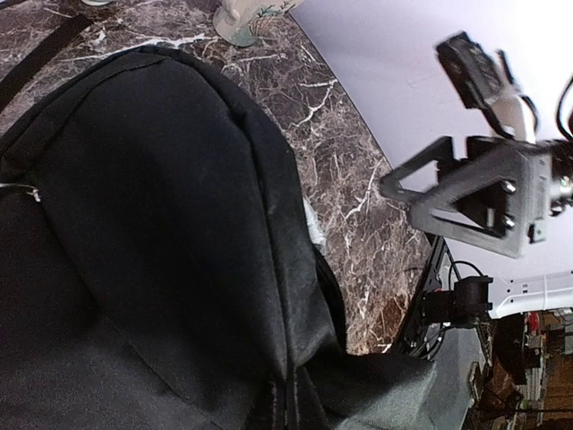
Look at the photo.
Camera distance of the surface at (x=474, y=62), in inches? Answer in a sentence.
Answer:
The surface at (x=474, y=62) appears at a camera distance of 6.5 inches.
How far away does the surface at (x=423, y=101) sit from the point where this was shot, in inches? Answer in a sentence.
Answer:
The surface at (x=423, y=101) lies at roughly 20.8 inches from the camera.
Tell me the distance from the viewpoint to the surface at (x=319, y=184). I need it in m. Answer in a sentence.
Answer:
The z-distance from the camera to the surface at (x=319, y=184) is 0.434 meters.
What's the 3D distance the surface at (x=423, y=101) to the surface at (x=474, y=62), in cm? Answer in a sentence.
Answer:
The estimated distance from the surface at (x=474, y=62) to the surface at (x=423, y=101) is 40.9 centimeters.
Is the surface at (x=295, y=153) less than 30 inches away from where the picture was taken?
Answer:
yes
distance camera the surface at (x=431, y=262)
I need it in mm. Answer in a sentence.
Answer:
The range from the camera to the surface at (x=431, y=262) is 603 millimeters.
